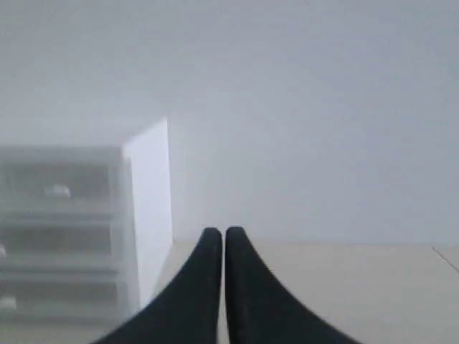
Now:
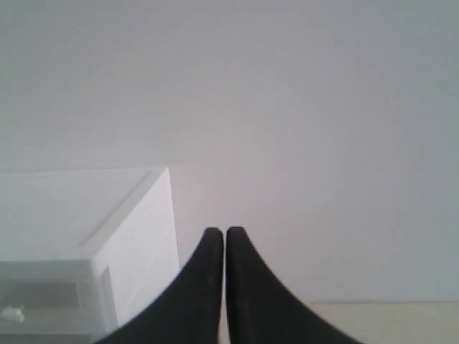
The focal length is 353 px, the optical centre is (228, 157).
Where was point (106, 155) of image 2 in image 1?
[117, 110]
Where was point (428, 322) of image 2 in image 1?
[362, 252]
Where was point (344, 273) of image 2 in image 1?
[300, 214]
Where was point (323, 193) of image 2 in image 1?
[285, 148]
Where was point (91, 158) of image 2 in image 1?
[105, 112]
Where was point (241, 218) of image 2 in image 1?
[221, 167]
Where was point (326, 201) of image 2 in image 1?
[288, 154]
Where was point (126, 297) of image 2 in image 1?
[137, 191]
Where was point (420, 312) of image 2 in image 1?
[357, 246]
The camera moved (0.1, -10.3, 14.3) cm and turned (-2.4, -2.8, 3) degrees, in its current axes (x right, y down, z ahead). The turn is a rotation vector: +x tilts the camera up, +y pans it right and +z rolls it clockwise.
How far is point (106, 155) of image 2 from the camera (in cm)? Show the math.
Same point in image 1: (117, 110)
Lens distortion: small
Without the rotation = (117, 110) rotated by (2.4, 2.8, -3) degrees = (132, 101)
Shift in y = 101 - 155 = -54 px
Pixels from centre = 101 - 157 = -56 px
Depth = (focal length · move down - pixels from centre · move ahead) / shift = (353 · (-10.3) - (-56) · 14.3) / (-54) = (-3635.9 - (-800.8)) / (-54) = -2835.1 / (-54) = 52.5 cm
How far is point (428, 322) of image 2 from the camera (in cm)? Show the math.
Same point in image 1: (362, 252)
Lens distortion: small
Without the rotation = (362, 252) rotated by (2.4, 2.8, -3) degrees = (385, 230)
Shift in y = 230 - 322 = -92 px
Pixels from centre = 230 - 157 = 73 px
Depth = (focal length · move down - pixels from centre · move ahead) / shift = (353 · (-10.3) - 73 · 14.3) / (-92) = (-3635.9 - 1043.9) / (-92) = -4679.8 / (-92) = 50.9 cm
